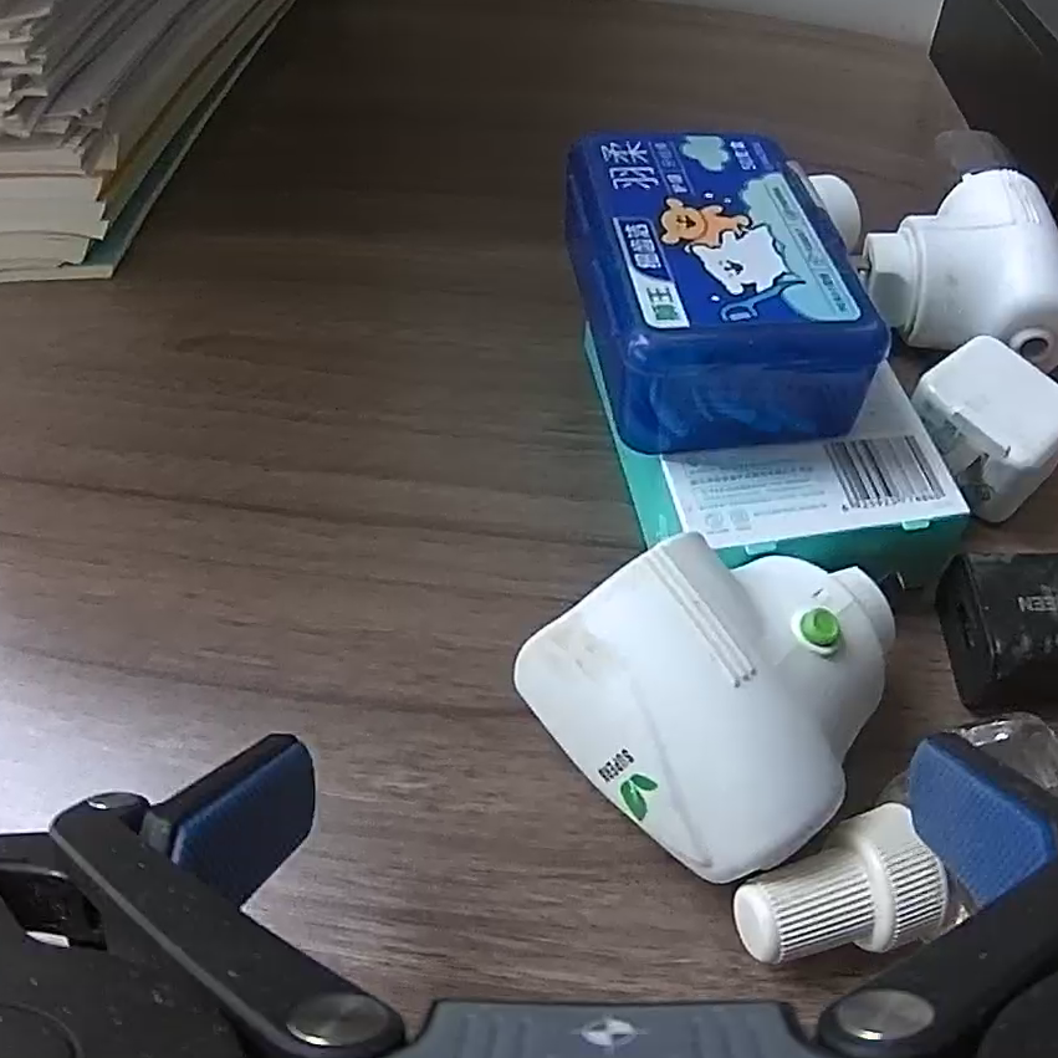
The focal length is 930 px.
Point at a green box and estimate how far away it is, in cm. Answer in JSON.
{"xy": [807, 504], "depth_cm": 19.9}
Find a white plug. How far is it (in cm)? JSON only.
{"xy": [708, 690], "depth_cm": 14.8}
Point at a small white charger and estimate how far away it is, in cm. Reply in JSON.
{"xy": [993, 423], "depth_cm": 22.7}
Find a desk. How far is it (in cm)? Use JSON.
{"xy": [123, 479], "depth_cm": 22.2}
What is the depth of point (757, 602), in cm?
16.4
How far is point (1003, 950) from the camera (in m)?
0.07
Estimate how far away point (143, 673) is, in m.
0.19
